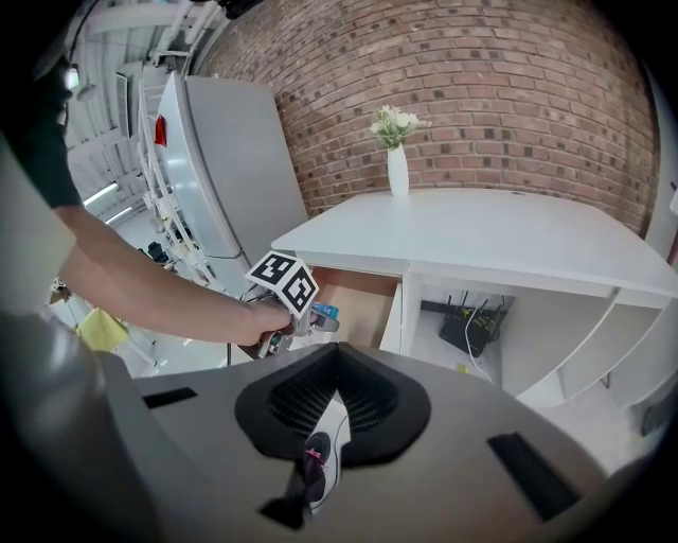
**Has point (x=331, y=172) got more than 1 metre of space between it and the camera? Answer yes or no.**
No.

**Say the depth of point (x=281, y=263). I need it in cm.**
That's 23.3 centimetres.

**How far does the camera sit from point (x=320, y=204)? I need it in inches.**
Point (x=320, y=204) sits about 38.5 inches away.

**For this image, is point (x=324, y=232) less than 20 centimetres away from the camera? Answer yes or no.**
No.

